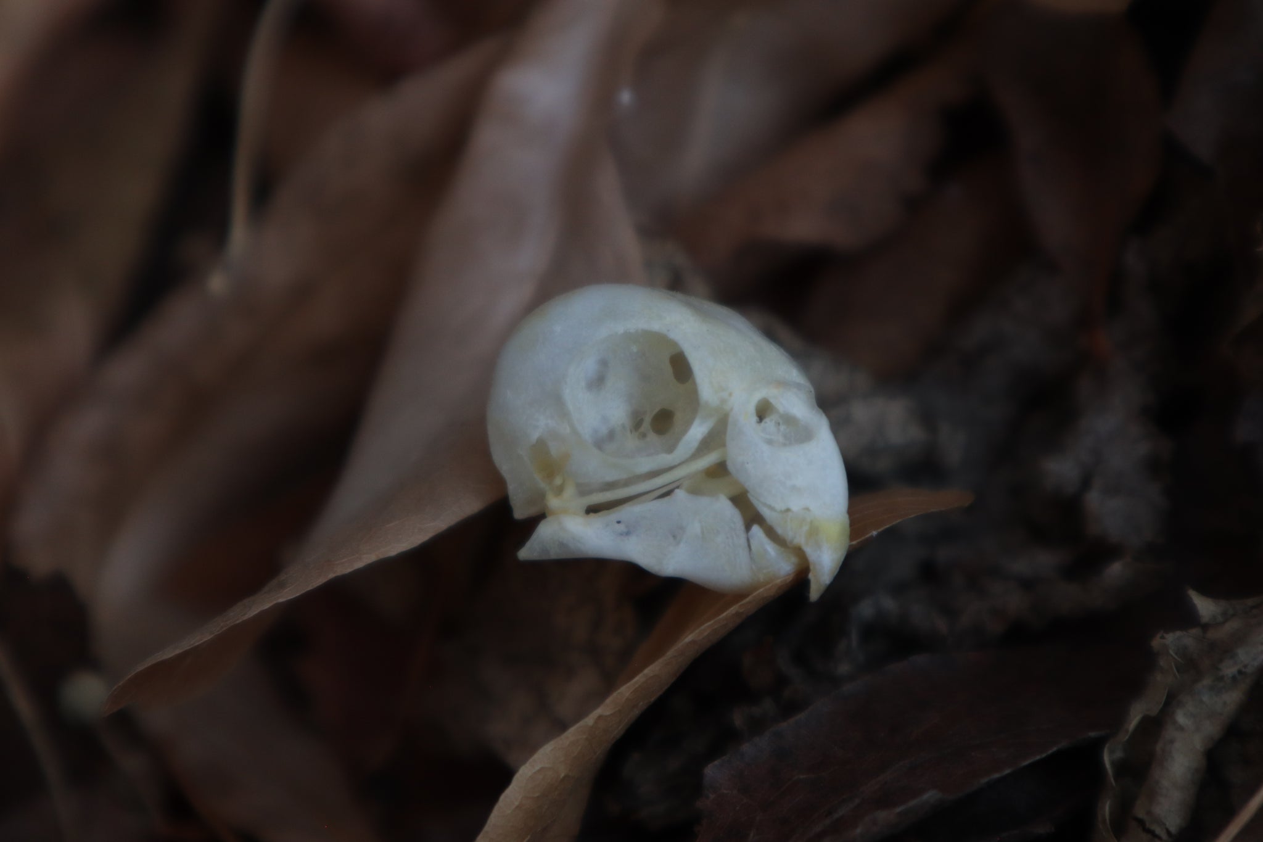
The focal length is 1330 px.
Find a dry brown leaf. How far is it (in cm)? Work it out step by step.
Location: (256, 331)
Opposite edges: (37, 569), (499, 47)
Span in the image = √((499 - 37)² + (569 - 47)²) = 697 px
Actual span ≈ 7.5 cm
Depth = focal length · actual span / span in the image = 1330 · 7.5 / 697 = 14.3 cm
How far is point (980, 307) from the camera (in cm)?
13.5
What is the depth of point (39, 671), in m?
0.140
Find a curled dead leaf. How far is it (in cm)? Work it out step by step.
Location: (837, 176)
Opposite edges: (701, 264), (974, 85)
Span in the image = √((974 - 701)² + (264 - 85)²) = 326 px
Actual span ≈ 3.4 cm
Depth = focal length · actual span / span in the image = 1330 · 3.4 / 326 = 13.9 cm
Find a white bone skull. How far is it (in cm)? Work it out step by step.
Location: (667, 442)
Opposite edges: (501, 356), (849, 535)
Span in the image = √((849 - 501)² + (535 - 356)²) = 391 px
Actual span ≈ 3.0 cm
Depth = focal length · actual span / span in the image = 1330 · 3.0 / 391 = 10.2 cm
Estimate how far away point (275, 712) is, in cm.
14.0
